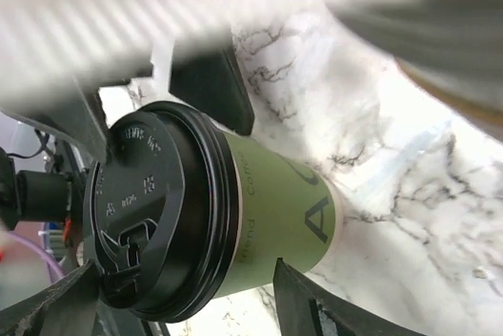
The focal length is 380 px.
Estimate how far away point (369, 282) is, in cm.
19.4
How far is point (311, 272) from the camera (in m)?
0.220
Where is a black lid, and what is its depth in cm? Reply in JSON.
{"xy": [163, 203], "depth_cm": 13.1}
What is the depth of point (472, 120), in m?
0.161
